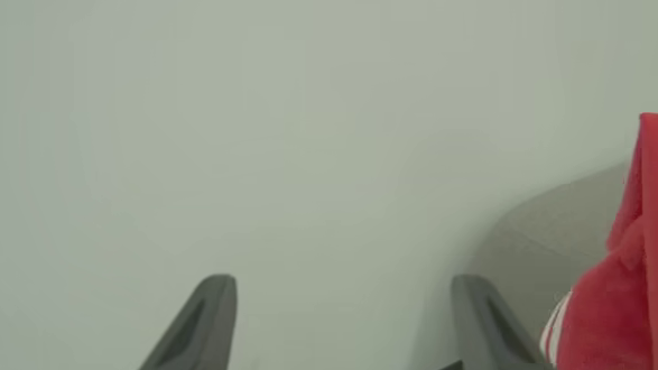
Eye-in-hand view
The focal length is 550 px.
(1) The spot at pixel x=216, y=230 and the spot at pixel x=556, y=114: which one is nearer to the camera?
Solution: The spot at pixel x=216, y=230 is in front.
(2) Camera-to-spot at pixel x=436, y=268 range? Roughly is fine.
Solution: Roughly 73 centimetres.
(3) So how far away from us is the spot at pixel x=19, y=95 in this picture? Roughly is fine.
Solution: It's 43 centimetres away.
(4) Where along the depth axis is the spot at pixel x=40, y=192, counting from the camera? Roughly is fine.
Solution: Depth: 46 centimetres.
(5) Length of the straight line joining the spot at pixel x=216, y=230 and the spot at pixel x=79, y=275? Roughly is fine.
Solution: My estimate is 13 centimetres.
